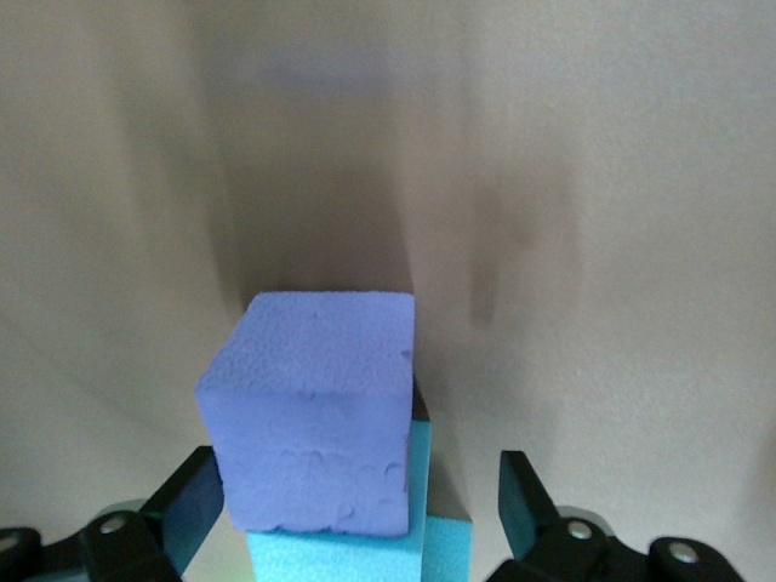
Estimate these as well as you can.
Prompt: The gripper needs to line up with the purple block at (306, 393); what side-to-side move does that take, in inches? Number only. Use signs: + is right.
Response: -0.5

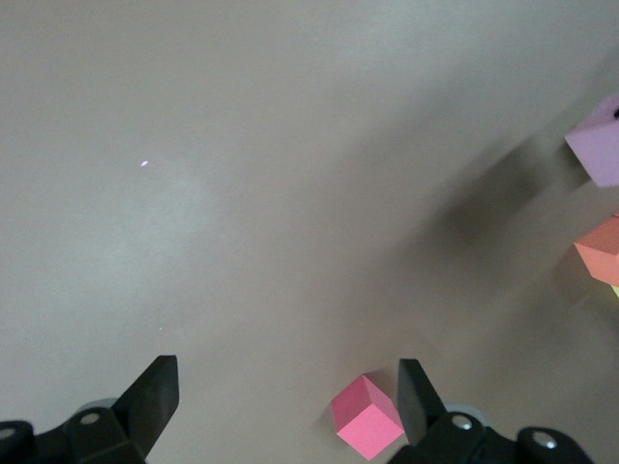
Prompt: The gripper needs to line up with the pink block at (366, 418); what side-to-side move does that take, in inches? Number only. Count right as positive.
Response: 2.9

